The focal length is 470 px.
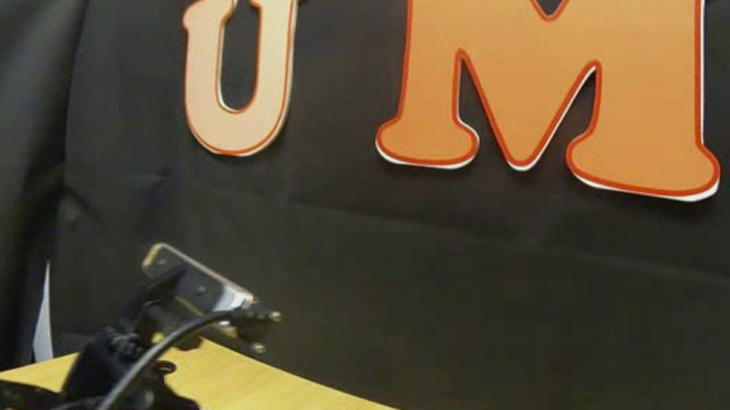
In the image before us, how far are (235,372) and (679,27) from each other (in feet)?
2.541

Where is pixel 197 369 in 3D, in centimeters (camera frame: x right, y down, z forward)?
(-27.6, 29.6, 65.2)

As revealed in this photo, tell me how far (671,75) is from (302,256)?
503 millimetres

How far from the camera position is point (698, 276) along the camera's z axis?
1.122 feet

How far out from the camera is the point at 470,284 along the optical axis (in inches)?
18.90

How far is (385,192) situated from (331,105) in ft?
0.458

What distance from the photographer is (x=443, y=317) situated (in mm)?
506

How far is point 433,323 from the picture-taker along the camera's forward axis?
515 millimetres

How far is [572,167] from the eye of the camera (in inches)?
15.38

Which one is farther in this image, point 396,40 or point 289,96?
point 289,96

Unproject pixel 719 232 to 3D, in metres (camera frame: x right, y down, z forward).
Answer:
(0.326, 0.023, 0.324)

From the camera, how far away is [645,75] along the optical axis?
1.098 ft

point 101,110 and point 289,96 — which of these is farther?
point 101,110

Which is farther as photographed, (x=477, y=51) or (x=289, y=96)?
(x=289, y=96)

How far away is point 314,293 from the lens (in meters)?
0.605

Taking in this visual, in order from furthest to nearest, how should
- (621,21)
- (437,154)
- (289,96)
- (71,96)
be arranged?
1. (71,96)
2. (289,96)
3. (437,154)
4. (621,21)

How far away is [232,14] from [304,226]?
395 millimetres

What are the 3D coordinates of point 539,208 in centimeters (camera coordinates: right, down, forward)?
(17.1, 0.2, 42.2)

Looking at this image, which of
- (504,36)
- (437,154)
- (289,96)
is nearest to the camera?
(504,36)

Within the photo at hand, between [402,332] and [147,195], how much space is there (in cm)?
54.9

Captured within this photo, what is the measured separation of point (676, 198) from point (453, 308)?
0.280 metres

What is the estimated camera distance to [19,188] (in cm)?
67.7

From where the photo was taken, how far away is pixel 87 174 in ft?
2.530
